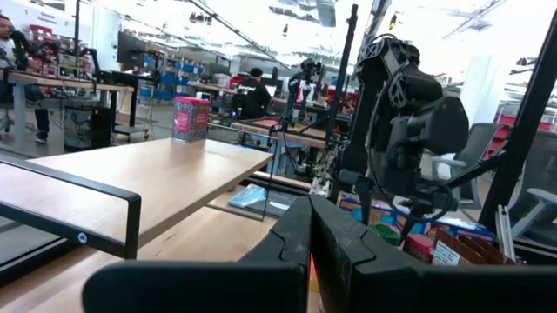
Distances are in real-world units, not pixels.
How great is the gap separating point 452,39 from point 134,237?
4.91 m

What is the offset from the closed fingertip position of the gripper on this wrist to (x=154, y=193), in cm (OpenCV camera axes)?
(-13.7, 1.6, 17.4)

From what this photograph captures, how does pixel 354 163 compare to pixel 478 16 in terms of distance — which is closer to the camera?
pixel 354 163

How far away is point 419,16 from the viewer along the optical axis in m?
3.96

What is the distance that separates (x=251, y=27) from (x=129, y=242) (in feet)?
15.24

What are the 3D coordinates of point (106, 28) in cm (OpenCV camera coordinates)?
(-240.3, -180.7, 385.5)

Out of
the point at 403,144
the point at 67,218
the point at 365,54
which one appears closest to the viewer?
the point at 67,218

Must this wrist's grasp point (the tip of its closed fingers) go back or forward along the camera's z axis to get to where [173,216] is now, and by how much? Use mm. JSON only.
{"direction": "forward", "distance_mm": 138}

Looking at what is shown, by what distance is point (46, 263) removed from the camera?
364 mm

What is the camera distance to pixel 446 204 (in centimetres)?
41.7

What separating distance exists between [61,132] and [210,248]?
13.221ft

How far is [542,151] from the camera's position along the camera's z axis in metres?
1.73

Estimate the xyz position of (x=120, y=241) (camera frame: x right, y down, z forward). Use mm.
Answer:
(-111, 57, 194)

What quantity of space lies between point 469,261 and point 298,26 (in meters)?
4.42

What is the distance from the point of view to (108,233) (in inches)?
7.88

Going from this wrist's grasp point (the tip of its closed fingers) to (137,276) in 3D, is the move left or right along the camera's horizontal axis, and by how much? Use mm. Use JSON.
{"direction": "left", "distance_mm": 28}

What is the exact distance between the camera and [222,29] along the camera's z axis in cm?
438.6

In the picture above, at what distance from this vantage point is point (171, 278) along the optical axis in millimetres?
35

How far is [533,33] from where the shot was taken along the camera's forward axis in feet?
11.01

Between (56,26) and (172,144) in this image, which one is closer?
(172,144)

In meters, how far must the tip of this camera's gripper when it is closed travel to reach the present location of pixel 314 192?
0.68

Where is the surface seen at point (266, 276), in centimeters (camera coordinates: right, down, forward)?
(-0.2, 1.5, 3.5)

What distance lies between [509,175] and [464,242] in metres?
0.34

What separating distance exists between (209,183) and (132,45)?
4.39 meters

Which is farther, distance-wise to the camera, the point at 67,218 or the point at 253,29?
the point at 253,29

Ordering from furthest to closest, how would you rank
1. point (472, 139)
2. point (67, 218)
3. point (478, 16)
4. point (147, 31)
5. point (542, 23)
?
point (147, 31)
point (478, 16)
point (542, 23)
point (472, 139)
point (67, 218)

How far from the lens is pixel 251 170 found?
0.45 meters
